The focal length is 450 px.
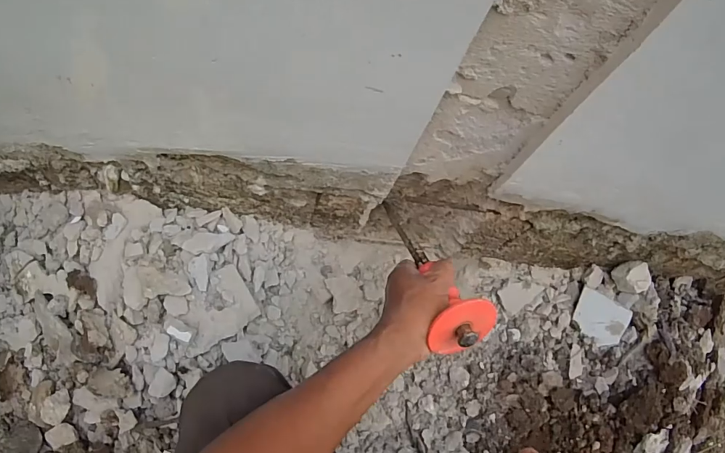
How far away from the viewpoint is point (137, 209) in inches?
22.23

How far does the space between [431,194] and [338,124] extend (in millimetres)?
244

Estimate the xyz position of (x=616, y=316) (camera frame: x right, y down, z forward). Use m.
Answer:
(0.436, 0.149, 0.672)

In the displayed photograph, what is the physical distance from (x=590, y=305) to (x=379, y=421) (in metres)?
0.412

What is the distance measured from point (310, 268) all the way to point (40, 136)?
42.6cm

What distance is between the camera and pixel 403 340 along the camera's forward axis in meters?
0.419

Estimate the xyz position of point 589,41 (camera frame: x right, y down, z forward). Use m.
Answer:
(0.162, -0.136, 0.274)

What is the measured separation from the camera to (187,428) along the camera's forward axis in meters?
0.414

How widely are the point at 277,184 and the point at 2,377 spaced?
51.6 centimetres

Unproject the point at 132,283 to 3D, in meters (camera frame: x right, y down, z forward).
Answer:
(-0.298, 0.069, 0.525)

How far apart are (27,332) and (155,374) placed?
22.2 centimetres

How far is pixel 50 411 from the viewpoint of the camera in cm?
45.7

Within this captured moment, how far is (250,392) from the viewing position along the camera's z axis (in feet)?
1.382

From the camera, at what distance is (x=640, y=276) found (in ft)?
2.163

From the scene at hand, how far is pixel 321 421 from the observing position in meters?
0.375

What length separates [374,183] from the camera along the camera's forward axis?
0.480m

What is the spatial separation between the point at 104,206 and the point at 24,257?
167 millimetres

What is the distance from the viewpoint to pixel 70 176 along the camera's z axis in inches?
19.89
